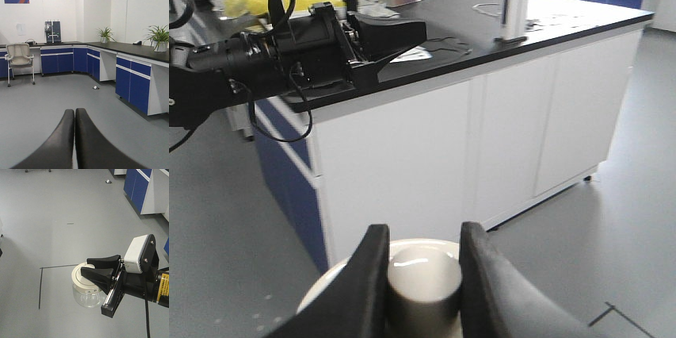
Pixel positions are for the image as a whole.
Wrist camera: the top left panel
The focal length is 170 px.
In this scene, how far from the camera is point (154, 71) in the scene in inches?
75.86

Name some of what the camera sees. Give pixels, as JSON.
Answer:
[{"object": "pale mesh chair", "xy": [20, 57]}]

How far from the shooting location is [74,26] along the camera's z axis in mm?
4588

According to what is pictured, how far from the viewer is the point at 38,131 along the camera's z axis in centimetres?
185.4

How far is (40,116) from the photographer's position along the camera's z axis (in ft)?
7.163

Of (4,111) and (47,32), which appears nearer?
(4,111)

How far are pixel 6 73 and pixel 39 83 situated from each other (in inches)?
33.89

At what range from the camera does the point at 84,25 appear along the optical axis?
160.38 inches

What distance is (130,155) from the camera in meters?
1.530

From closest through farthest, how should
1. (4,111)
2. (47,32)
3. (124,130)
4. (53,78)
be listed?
(124,130) → (4,111) → (53,78) → (47,32)

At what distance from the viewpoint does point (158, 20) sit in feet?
8.661

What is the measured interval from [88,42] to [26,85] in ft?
6.048

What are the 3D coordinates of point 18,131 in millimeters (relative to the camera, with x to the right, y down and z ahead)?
(-714, 504, 1869)

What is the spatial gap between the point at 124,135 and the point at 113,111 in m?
0.538

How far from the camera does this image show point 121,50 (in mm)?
2448

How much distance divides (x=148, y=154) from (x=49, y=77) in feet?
9.583

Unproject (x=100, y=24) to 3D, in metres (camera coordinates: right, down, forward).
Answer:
(0.378, -1.446, 4.175)

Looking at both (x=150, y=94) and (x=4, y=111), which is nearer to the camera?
(x=150, y=94)
